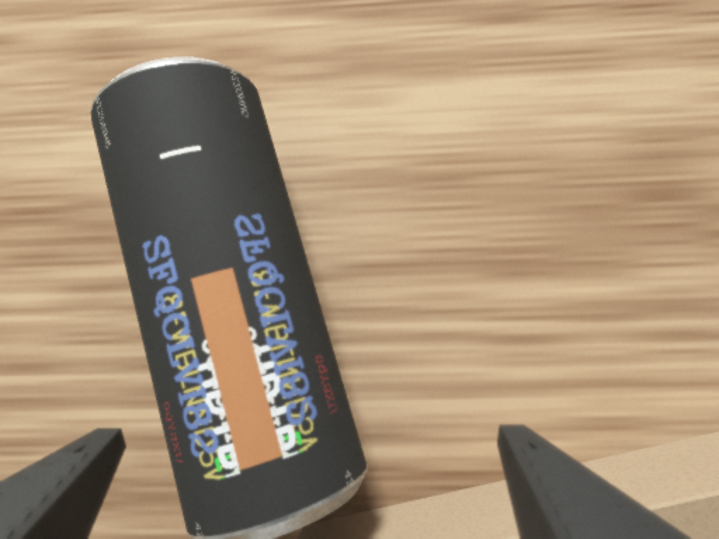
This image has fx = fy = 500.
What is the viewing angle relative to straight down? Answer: ~9°
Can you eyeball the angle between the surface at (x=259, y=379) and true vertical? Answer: ~69°
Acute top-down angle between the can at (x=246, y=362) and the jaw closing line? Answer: ~74°
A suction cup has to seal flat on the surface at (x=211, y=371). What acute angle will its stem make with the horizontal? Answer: ~88°
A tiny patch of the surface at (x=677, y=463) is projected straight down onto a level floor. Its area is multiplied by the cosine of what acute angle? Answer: ~90°
